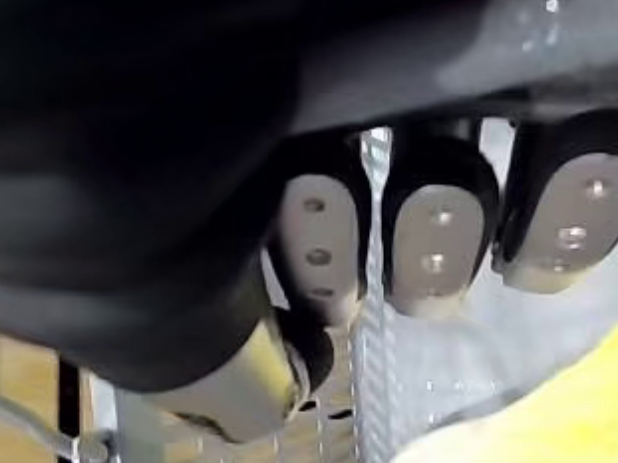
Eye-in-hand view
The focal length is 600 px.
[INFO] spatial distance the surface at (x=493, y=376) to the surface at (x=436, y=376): 3.6 centimeters
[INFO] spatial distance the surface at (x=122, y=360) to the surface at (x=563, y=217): 6.5 centimeters
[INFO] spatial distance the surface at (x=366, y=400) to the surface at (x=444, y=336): 6.6 centimeters
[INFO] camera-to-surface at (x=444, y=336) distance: 34.7 centimeters
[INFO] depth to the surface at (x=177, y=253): 6.5 centimeters
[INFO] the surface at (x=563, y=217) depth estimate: 8.9 centimeters
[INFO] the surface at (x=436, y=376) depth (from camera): 34.7 centimeters
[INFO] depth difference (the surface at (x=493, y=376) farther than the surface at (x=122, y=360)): 25.2 centimeters
